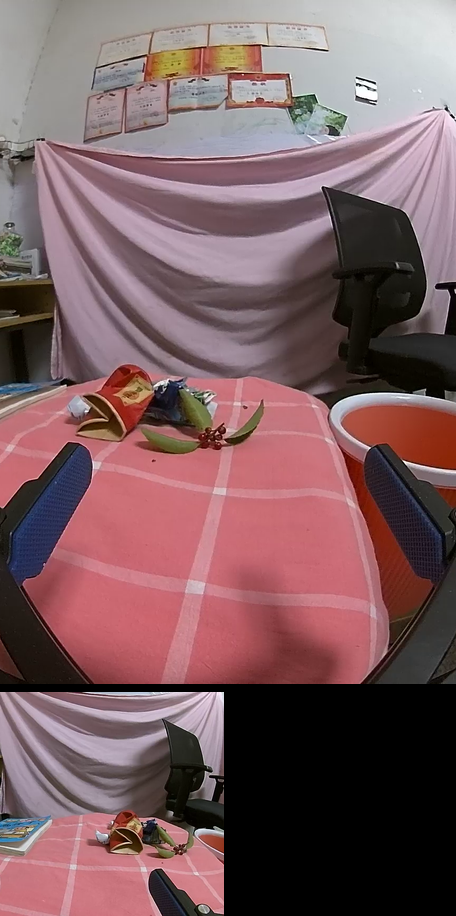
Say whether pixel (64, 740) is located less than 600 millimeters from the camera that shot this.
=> No
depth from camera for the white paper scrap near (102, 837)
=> 317 millimeters
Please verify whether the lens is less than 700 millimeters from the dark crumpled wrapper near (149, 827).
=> Yes
